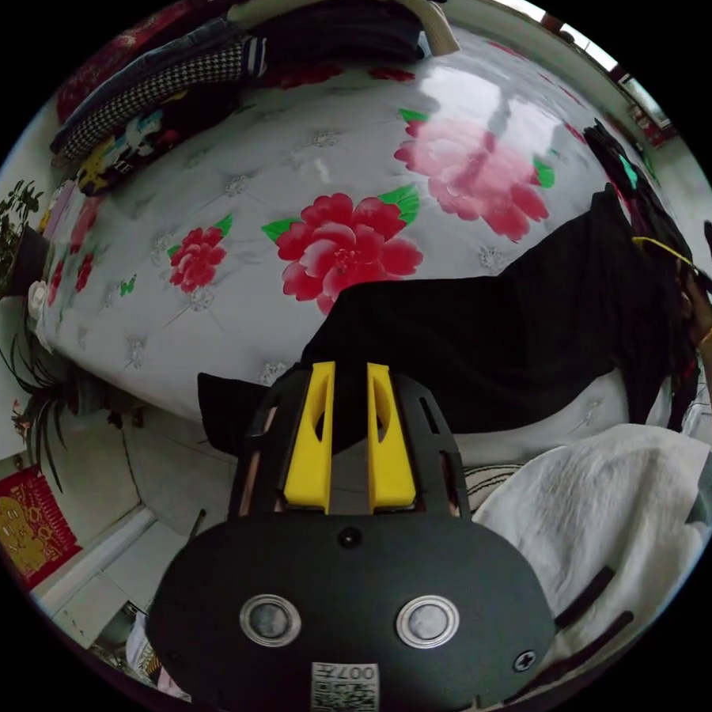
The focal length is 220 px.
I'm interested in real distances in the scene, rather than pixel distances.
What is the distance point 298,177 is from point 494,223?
9.12 inches

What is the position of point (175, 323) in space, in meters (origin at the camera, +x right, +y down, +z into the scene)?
(-0.209, -0.040, 0.207)

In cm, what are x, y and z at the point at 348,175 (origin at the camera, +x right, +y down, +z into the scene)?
(-0.8, -20.5, 20.6)

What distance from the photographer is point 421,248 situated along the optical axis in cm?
20.6

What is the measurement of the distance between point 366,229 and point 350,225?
17mm

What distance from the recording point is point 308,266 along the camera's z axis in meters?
0.208

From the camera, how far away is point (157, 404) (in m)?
0.228

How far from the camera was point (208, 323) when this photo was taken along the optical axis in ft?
0.676

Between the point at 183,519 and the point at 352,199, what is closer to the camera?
the point at 352,199

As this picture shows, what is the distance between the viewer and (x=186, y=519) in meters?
1.128

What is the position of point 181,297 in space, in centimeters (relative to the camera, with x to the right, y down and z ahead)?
(-20.3, -7.0, 20.8)

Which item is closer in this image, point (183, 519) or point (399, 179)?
point (399, 179)

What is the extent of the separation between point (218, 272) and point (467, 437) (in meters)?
0.319

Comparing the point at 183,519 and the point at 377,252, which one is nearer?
the point at 377,252

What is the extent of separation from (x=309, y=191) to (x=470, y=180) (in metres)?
0.193

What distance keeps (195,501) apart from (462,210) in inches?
78.16

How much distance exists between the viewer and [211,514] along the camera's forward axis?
44.39 inches

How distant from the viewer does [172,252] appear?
21.2 centimetres

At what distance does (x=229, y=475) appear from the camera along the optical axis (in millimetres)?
1124

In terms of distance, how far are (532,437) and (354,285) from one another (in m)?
0.261

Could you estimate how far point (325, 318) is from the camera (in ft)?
0.676
